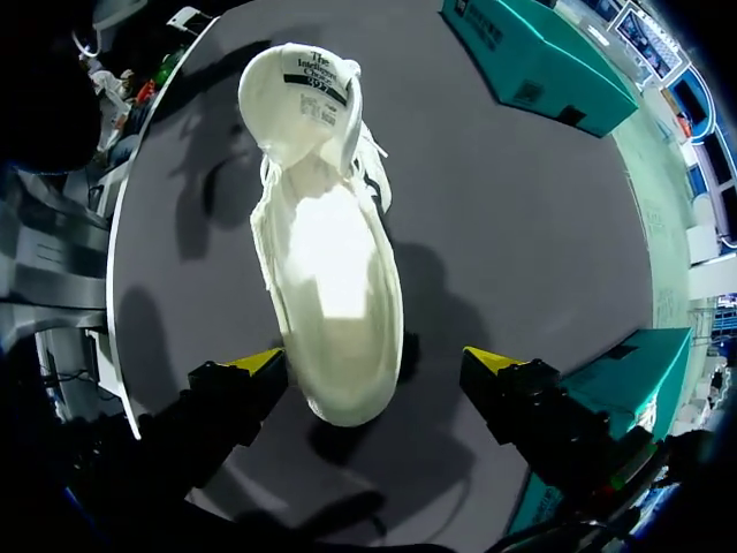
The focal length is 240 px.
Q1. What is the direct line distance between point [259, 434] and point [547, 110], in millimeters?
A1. 608 millimeters.

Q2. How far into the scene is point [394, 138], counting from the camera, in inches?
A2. 10.0 inches.

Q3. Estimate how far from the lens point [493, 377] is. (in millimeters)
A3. 80 millimeters.

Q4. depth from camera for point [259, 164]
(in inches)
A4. 9.6 inches.

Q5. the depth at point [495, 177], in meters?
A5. 0.252 meters.

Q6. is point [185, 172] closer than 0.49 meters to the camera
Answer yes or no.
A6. Yes.

